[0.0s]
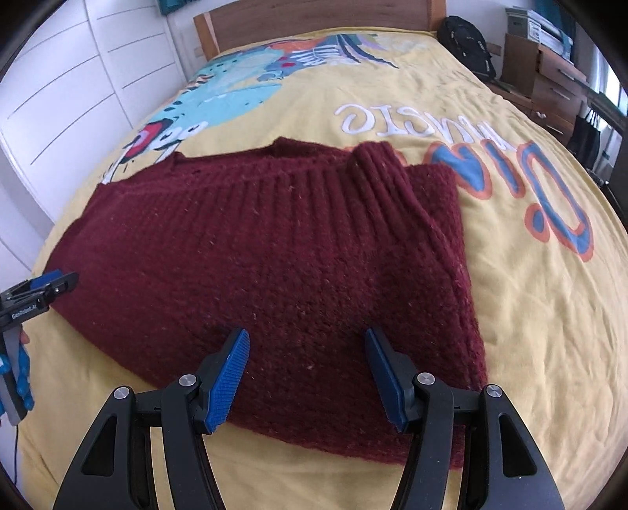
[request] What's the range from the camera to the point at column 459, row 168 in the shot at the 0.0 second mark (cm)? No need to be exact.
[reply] 20 centimetres
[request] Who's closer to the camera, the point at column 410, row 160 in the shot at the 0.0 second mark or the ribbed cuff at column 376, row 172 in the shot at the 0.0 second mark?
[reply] the ribbed cuff at column 376, row 172 in the shot at the 0.0 second mark
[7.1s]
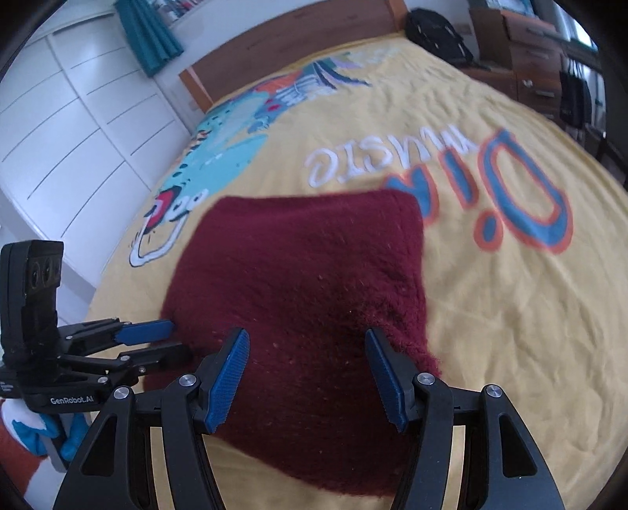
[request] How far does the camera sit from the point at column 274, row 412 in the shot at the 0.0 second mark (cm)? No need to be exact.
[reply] 10 centimetres
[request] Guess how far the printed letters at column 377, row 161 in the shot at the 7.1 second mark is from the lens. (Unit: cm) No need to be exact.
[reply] 31 centimetres
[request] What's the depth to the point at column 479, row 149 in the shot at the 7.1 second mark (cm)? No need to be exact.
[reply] 25 centimetres
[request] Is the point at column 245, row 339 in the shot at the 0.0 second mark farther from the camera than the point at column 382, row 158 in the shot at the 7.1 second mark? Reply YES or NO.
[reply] NO
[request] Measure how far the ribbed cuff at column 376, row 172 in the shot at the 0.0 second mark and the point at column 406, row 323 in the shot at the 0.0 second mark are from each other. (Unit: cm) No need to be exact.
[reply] 11 centimetres
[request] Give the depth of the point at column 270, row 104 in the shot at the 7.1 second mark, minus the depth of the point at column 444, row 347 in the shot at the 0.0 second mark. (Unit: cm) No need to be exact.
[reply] 77 centimetres
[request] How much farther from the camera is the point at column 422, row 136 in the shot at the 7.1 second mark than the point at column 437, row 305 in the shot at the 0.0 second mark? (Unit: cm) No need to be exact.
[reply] 22 centimetres
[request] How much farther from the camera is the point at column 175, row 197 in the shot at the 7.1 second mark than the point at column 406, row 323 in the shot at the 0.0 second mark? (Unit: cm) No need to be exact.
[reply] 50 centimetres
